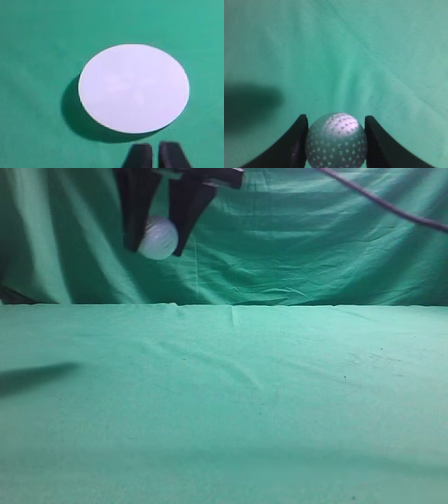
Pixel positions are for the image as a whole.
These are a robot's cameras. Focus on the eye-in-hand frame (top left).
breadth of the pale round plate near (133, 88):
5 inches
